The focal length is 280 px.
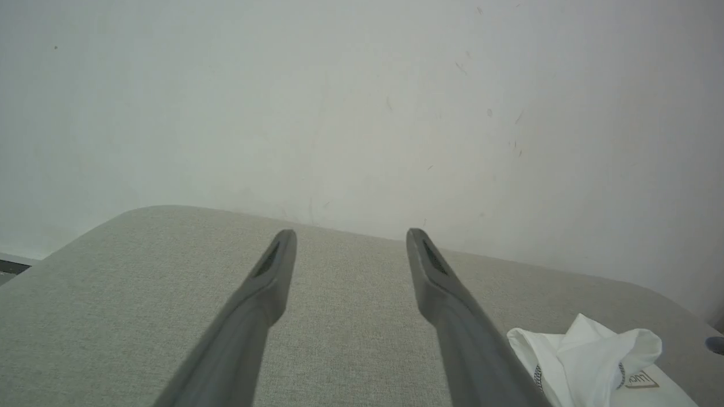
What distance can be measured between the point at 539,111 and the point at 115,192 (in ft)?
2.96

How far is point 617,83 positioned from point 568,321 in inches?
19.37

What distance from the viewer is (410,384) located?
239mm

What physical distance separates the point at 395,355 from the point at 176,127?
558 mm

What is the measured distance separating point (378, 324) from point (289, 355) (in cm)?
9.3

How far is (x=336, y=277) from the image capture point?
352 millimetres

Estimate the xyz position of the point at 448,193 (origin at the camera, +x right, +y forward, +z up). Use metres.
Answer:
(0.188, 0.616, 0.023)

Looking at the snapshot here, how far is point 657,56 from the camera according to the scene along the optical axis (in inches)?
19.96

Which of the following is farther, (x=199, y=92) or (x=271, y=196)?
(x=271, y=196)

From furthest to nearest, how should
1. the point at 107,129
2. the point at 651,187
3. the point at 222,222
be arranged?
the point at 651,187, the point at 107,129, the point at 222,222

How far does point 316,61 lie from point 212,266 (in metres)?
0.38

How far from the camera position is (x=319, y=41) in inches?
19.05

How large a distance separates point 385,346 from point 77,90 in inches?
27.49

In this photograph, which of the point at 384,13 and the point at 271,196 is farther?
the point at 271,196

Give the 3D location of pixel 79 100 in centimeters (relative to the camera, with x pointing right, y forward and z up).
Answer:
(-54.0, 50.8, 19.6)

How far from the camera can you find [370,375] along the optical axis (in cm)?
24.1

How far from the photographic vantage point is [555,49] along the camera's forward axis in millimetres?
499

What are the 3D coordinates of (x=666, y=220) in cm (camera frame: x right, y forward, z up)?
(76.3, 66.9, -4.3)

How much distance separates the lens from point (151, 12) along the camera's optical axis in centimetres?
45.4

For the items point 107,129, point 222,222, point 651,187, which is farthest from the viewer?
point 651,187

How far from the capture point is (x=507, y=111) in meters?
0.55

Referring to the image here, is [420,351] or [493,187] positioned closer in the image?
[420,351]

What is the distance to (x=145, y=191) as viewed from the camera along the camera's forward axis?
595 mm
